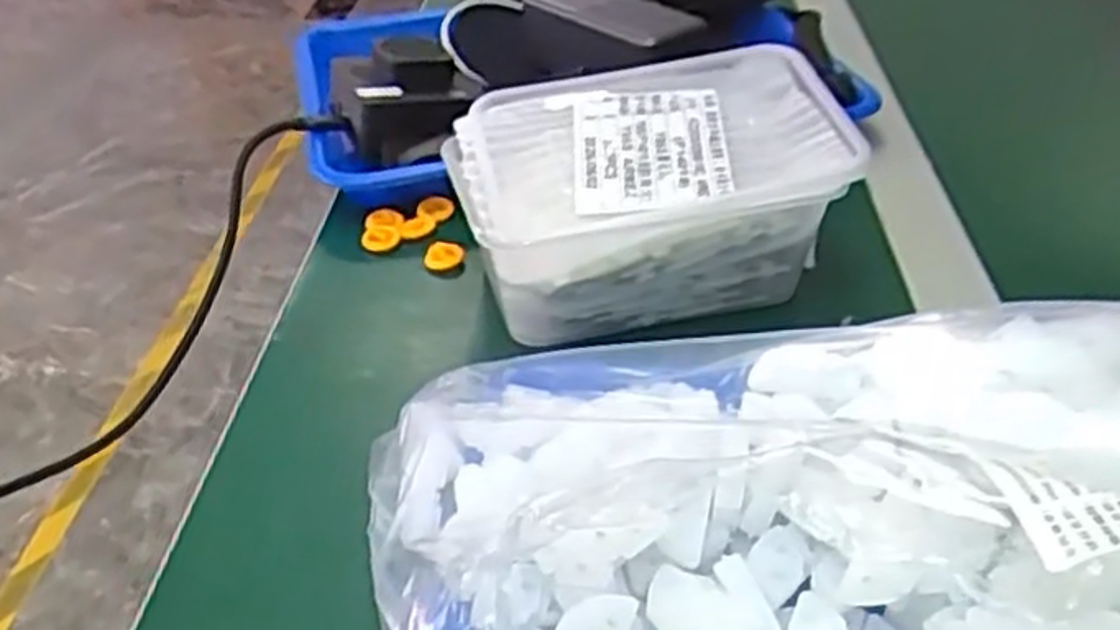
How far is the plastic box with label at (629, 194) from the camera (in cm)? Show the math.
Opposite edges: (469, 229), (870, 154)
Actual size: about 19.4 cm
Apparent size = sqrt((870 - 469)^2 + (229 - 154)^2) = 408 px
Focal length: about 1070 px
Depth = focal length * actual size / apparent size = 1070 * 19.4 / 408 = 50.9 cm
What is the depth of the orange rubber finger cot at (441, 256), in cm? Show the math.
Opposite edges: (423, 256), (465, 256)
Actual size: about 2.1 cm
Apparent size = 465 - 423 = 42 px
Depth = focal length * actual size / apparent size = 1070 * 2.1 / 42 = 53.5 cm
